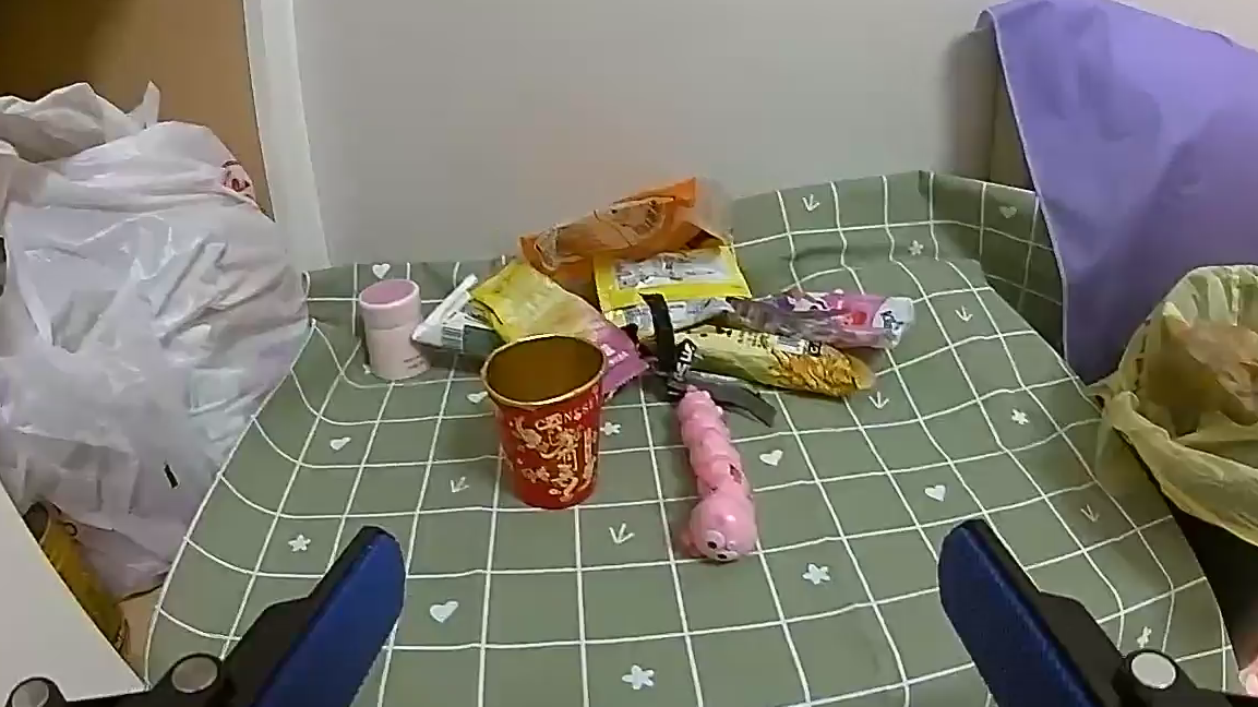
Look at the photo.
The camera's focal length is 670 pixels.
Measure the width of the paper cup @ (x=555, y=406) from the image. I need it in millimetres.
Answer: Approx. 55 millimetres.
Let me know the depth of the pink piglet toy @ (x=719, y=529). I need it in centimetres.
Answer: Approx. 33 centimetres.
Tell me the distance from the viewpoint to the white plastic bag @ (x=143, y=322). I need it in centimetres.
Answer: Approx. 26 centimetres.
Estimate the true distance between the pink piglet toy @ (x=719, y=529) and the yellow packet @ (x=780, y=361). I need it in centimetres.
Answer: Approx. 17 centimetres.
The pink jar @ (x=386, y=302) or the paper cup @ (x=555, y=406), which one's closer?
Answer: The paper cup.
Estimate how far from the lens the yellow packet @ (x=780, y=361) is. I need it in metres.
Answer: Approx. 0.46 metres.
